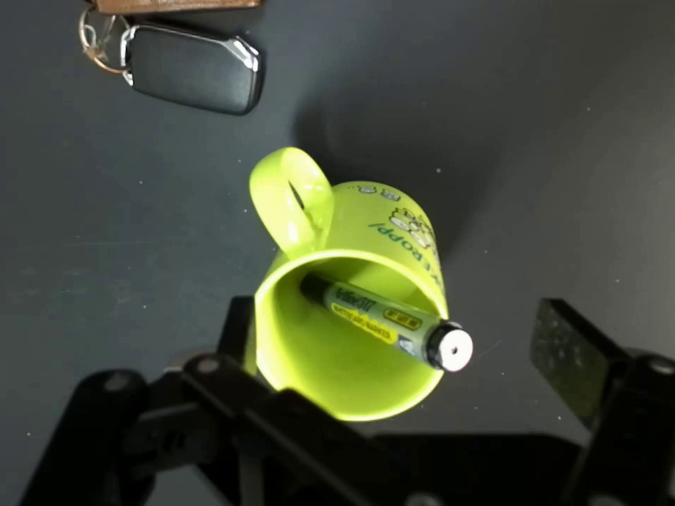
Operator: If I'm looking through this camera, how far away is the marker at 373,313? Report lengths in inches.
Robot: Somewhere near 9 in.
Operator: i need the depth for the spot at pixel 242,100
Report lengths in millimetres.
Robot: Depth: 264 mm.
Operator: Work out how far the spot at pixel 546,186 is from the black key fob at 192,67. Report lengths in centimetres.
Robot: Around 19 cm.
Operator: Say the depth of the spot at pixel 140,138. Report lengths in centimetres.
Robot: Depth: 29 cm.
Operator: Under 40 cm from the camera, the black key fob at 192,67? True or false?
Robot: true
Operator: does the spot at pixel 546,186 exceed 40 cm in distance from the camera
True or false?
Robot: false
